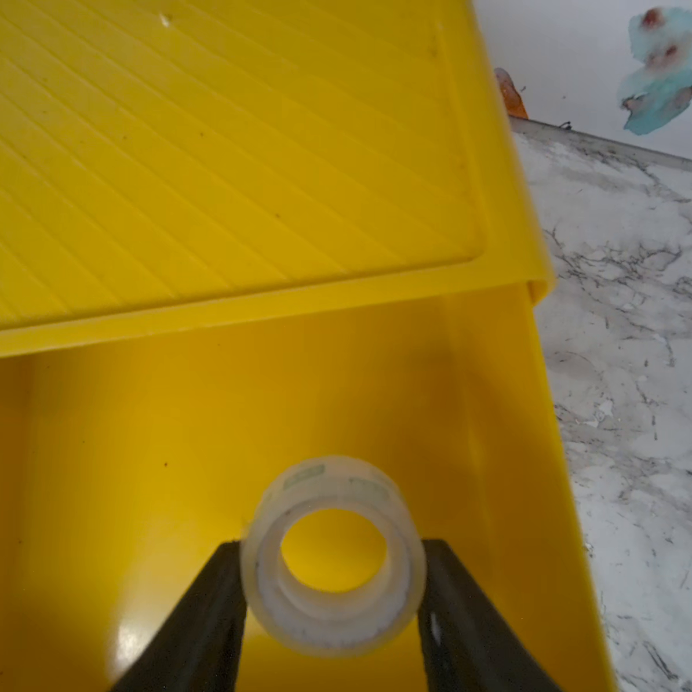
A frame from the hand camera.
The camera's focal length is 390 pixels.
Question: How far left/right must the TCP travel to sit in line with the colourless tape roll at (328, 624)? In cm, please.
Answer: right 0.1 centimetres

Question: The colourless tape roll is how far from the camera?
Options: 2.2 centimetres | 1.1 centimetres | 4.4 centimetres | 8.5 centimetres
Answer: 8.5 centimetres

